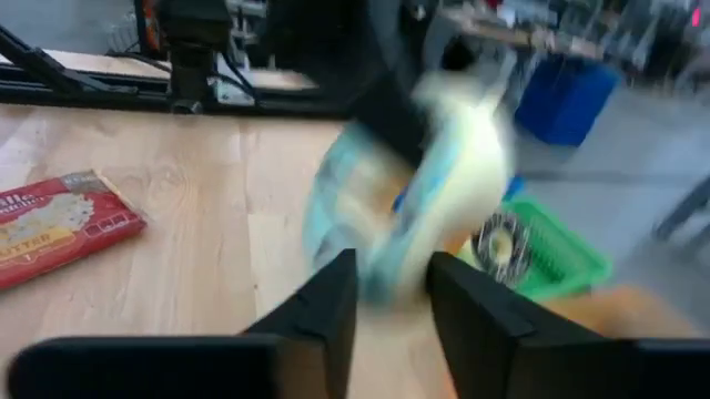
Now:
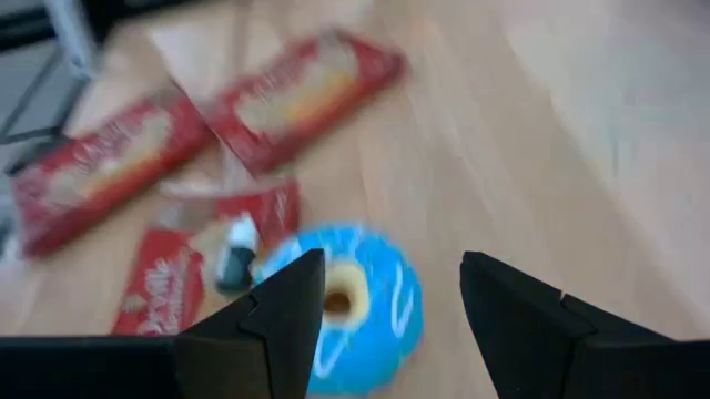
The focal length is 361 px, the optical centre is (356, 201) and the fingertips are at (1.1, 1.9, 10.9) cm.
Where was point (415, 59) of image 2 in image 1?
[158, 226]
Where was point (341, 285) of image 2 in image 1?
out of view
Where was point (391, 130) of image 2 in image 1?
[92, 296]
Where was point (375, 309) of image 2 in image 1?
out of view
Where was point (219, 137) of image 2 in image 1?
out of view
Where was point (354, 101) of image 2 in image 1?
[67, 257]
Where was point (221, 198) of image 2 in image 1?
out of view
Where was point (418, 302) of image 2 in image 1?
out of view
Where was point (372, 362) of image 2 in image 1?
out of view
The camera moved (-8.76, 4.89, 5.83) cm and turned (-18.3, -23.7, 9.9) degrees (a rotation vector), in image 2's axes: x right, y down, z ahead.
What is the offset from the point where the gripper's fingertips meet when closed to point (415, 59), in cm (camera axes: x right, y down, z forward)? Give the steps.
Match in image 1: (158, 226)
Lens distortion: small
Corrected for the turn = (158, 226) rotated by (18.3, 23.7, -9.9) degrees = (320, 130)
Disparity in x = 320 - 415 = -95 px
Pixels from centre = 320 - 356 = -36 px
Depth = (focal length * move right - pixels from centre * move ahead) / disparity = (361 * (-8.76) - (-36) * 5.83) / (-95) = (-3162.36 - (-209.88)) / (-95) = -2952.48 / (-95) = 31.1 cm
Right of the camera ~ 5.1 cm
Down from the camera ~ -12.4 cm
Offset = (right, down, depth) - fingertips = (5.1, -12.4, 31.1) - (1.1, 1.9, 10.9) = (4.0, -14.3, 20.2) cm
Would closing now pinch that exact spot? no
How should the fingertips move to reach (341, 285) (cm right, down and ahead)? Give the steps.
Match in image 1: out of view, so can't triangulate
Depth by eye ~ 16.6 cm
Right of the camera = (x - centre x) * depth / focal length = (341 - 356) * 16.6 / 361 = -0.7 cm
Down from the camera = (y - centre y) * depth / focal length = (285 - 201) * 16.6 / 361 = 3.9 cm
Offset = (right, down, depth) - fingertips = (-0.7, 3.9, 16.6) - (1.1, 1.9, 10.9) = (-1.8, 2.0, 5.7) cm
Would closing now pinch that exact spot? no
